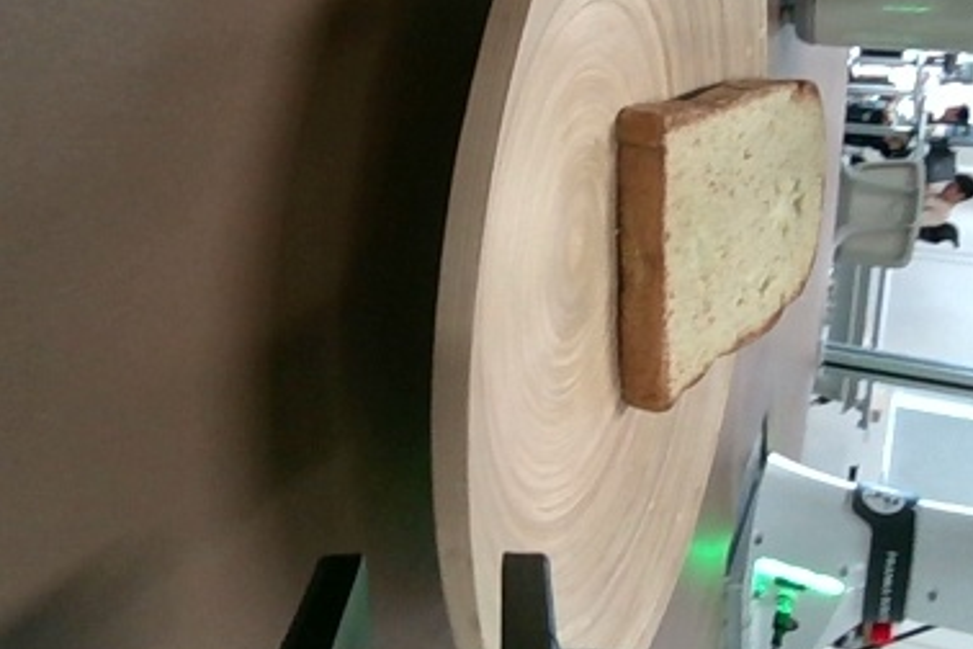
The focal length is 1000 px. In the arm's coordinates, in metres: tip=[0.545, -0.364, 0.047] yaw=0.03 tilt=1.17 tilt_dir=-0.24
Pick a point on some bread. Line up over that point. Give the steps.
Bread: at (716, 160)
Going straight down, the gripper lands at: (181, 537)
Gap right in the picture ≈ 0.255 m
Gap up in the picture ≈ 0.011 m
Picture right, in the arm's axes = (cos(yaw), sin(yaw)) = (cos(0.03), sin(0.03)) = (1.000, 0.030)
Picture up, in the arm's axes = (-sin(yaw), cos(yaw)) = (-0.030, 1.000)
Move = gap right * picture right + gap up * picture up = 0.255 * (1.000, 0.030) + 0.011 * (-0.030, 1.000) = (0.255, 0.019) m
Target = tip + move = (0.545, -0.364) + (0.255, 0.019) = (0.800, -0.345) m
Length of the move = sqrt(0.255^2 + 0.019^2) = 0.256 m
Lined up before moving (within 0.02 m)? 0.256 >= 0.02, so no
